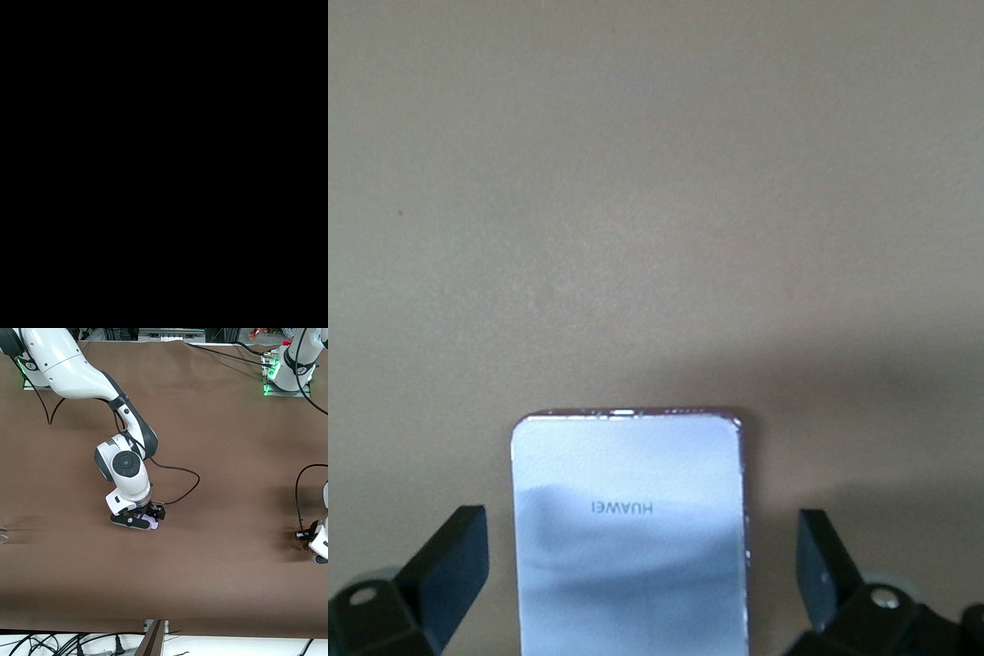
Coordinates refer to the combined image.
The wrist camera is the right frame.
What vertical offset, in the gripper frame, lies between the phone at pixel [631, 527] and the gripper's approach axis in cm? Down: 0.3 centimeters
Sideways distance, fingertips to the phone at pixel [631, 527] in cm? Left: 0.6 centimeters
